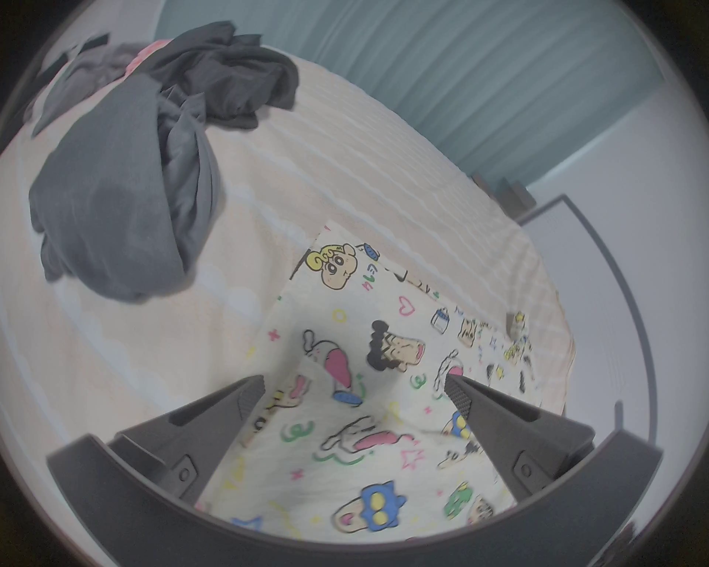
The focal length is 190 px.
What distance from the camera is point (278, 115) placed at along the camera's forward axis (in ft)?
0.762

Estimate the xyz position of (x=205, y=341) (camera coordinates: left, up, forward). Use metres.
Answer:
(0.088, -0.034, 0.094)

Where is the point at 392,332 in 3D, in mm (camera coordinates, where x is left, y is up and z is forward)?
(-34, -43, 164)

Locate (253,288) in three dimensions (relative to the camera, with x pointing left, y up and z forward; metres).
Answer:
(0.068, -0.003, 0.120)

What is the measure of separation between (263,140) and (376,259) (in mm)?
205

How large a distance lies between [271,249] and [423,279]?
17.3 centimetres

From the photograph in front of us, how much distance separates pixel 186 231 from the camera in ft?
0.304

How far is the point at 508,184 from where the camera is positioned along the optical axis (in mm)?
1088

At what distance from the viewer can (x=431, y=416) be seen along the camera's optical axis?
148 mm

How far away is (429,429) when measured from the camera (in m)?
0.141

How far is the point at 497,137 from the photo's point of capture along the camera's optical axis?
892 mm

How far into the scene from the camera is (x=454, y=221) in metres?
0.389

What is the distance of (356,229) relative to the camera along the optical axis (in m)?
0.201

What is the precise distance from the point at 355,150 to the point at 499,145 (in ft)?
4.565

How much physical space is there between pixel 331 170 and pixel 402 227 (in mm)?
122

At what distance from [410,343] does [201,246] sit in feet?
0.616

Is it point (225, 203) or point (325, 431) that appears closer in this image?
point (325, 431)

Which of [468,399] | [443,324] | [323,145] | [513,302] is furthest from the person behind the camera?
[513,302]

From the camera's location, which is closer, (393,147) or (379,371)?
(379,371)

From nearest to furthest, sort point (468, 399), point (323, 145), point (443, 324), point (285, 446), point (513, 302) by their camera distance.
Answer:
point (468, 399)
point (285, 446)
point (443, 324)
point (323, 145)
point (513, 302)

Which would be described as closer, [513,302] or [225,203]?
[225,203]

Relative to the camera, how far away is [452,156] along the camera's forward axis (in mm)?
1105

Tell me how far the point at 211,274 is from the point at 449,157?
1.549m
